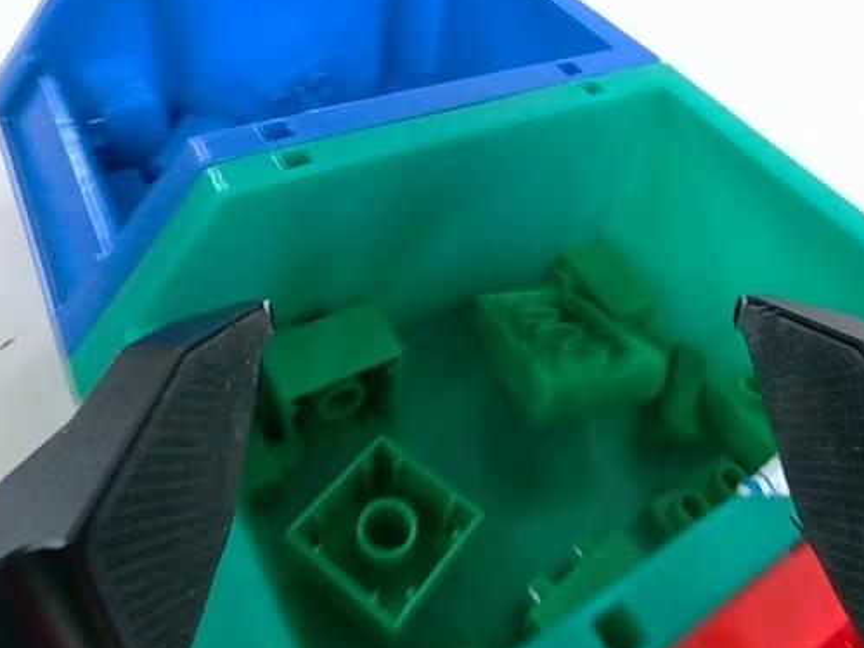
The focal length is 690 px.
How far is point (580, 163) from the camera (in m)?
0.206
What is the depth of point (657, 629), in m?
0.102
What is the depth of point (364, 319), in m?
0.181
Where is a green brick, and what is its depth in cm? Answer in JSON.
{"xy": [378, 539], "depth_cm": 15.6}
